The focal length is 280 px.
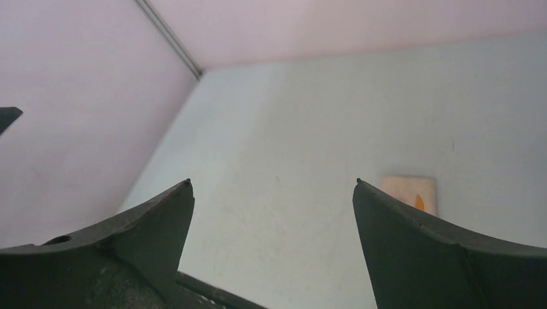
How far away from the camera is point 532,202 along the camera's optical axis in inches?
17.23

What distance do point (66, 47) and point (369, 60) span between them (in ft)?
2.763

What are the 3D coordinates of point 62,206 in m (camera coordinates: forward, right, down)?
(0.792, -0.615, 0.151)

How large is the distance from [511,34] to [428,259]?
79.2 centimetres

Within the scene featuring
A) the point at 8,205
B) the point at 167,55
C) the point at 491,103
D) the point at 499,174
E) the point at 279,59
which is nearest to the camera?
the point at 499,174

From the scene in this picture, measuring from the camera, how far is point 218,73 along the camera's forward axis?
1048 millimetres

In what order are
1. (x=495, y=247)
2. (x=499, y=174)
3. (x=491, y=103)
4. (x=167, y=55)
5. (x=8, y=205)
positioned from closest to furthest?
(x=495, y=247) → (x=499, y=174) → (x=491, y=103) → (x=8, y=205) → (x=167, y=55)

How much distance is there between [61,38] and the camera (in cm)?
75.3

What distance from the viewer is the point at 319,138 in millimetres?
684

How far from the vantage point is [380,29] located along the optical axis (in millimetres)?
717

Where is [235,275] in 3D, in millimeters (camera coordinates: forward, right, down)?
(576, -85, 251)

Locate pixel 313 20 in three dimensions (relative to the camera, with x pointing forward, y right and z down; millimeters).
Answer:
(762, 104, -371)

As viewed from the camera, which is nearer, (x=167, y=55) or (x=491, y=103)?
(x=491, y=103)

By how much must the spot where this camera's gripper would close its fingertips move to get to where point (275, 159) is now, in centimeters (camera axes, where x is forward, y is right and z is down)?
(55.5, 0.1, -0.5)

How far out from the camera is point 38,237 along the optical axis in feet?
2.468

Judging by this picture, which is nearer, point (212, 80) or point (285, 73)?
point (285, 73)

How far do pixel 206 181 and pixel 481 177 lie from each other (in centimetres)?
61.8

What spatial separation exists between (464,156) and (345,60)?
1.378ft

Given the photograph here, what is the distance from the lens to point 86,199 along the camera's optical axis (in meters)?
0.844

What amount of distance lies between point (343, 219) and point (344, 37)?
0.511 meters

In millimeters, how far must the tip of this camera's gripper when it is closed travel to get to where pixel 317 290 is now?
420

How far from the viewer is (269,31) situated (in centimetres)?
84.7

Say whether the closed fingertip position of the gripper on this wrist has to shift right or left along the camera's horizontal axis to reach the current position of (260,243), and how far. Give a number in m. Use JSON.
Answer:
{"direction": "left", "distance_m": 0.030}

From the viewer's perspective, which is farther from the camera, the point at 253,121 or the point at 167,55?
the point at 167,55

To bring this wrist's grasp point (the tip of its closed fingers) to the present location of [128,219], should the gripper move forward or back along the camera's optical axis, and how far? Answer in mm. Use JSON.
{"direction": "back", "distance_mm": 59}

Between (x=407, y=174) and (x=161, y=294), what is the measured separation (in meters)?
0.533

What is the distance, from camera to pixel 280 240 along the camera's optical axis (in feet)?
1.891
